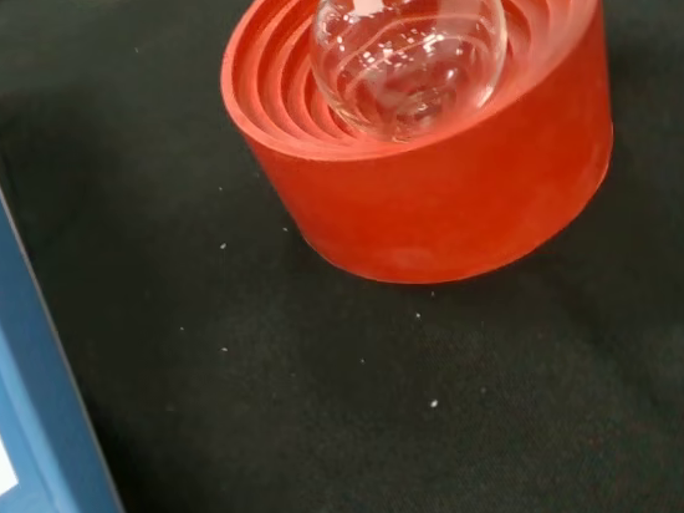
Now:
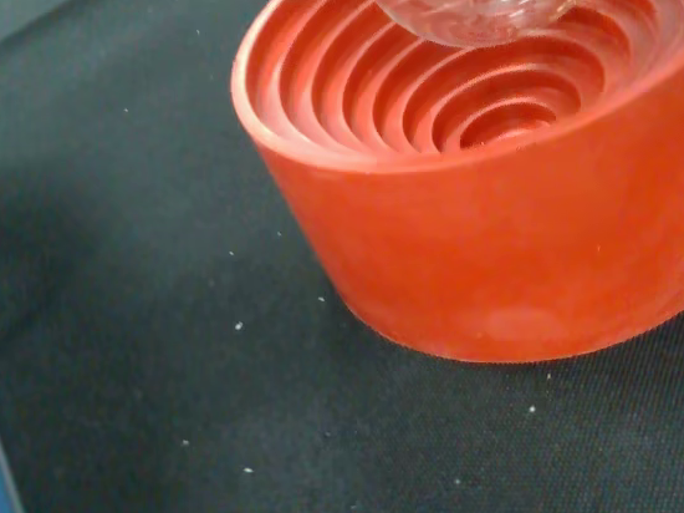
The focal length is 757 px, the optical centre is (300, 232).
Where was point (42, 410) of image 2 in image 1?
[76, 300]
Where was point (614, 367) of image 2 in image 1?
[475, 290]
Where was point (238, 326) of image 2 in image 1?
[222, 246]
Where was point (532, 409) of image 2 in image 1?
[418, 315]
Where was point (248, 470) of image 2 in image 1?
[224, 349]
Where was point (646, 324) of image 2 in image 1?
[500, 262]
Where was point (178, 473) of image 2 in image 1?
[176, 349]
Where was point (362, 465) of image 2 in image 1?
[302, 348]
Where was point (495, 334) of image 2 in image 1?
[397, 264]
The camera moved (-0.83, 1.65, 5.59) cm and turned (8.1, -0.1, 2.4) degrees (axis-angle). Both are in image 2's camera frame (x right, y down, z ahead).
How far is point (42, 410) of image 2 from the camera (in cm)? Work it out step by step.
In image 1: (76, 300)
Lens distortion: small
With the camera's turn undone = (76, 300) rotated by (-8.1, 0.1, -2.4) degrees = (77, 420)
Shift in x = 77 - 42 = 35 px
Pixels from centre = 77 - 300 = -223 px
Depth = (focal length * move right - pixels from centre * move ahead) / shift = (757 * (-0.83) - (-223) * 5.59) / 35 = (-628.31 - (-1246.57)) / 35 = 618.26 / 35 = 17.7 cm
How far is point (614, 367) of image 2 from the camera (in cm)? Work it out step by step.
In image 1: (475, 290)
Lens distortion: small
With the camera's turn undone = (475, 290) rotated by (-8.1, 0.1, -2.4) degrees = (485, 392)
Shift in x = 485 - 614 = -129 px
Pixels from centre = 485 - 300 = 185 px
Depth = (focal length * move right - pixels from centre * move ahead) / shift = (757 * (-0.83) - 185 * 5.59) / (-129) = (-628.31 - 1034.15) / (-129) = -1662.46 / (-129) = 12.9 cm
